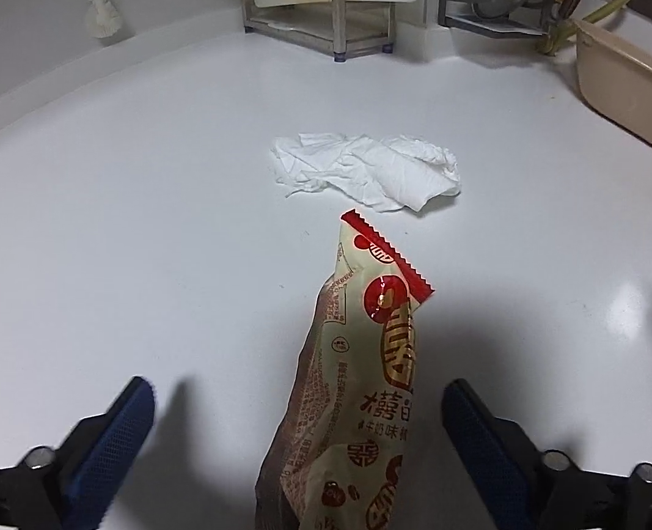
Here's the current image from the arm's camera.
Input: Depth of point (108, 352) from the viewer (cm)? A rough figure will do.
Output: 13 cm
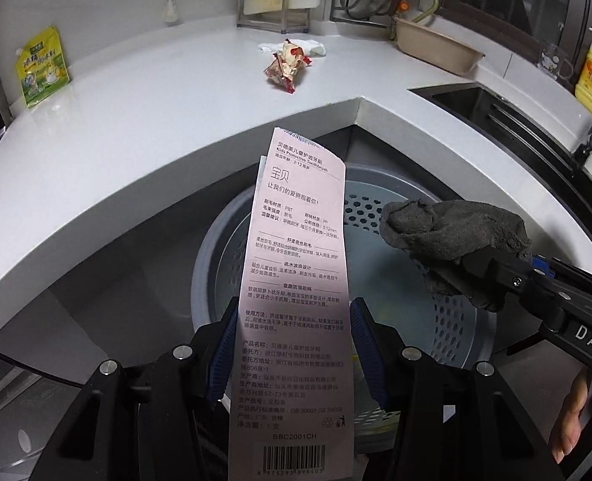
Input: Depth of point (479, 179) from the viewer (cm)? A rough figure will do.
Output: 19 cm
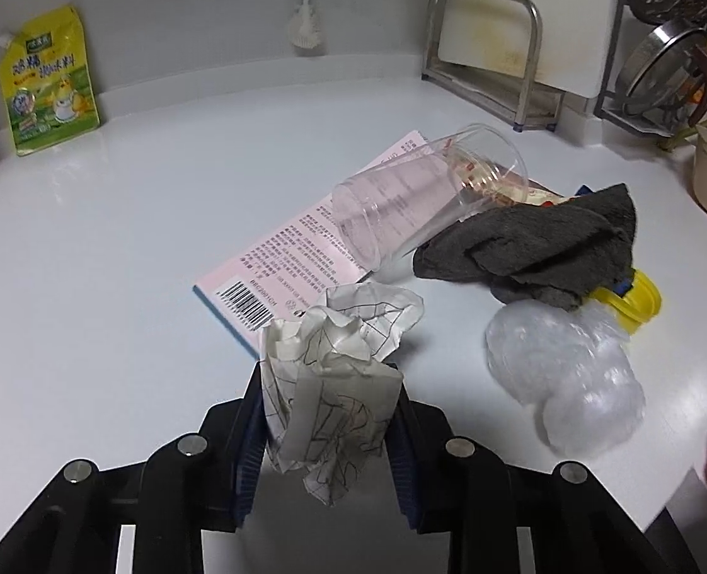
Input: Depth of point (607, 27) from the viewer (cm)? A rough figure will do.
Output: 27 cm
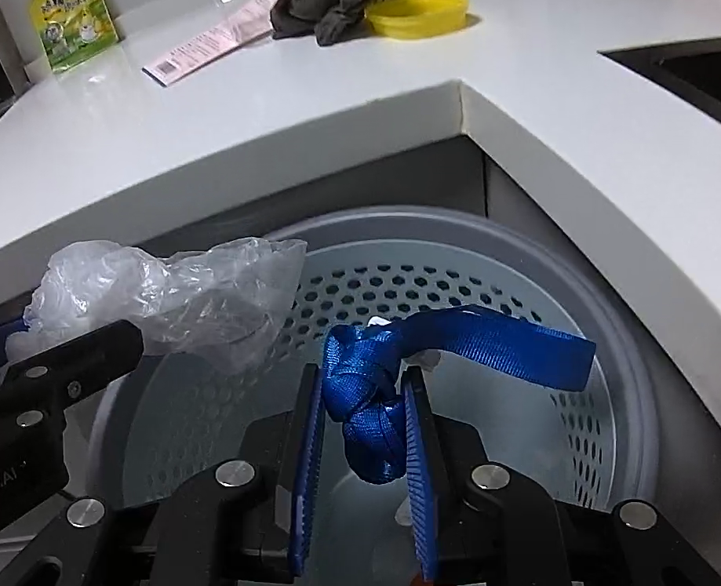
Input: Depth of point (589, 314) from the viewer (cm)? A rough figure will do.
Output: 20 cm
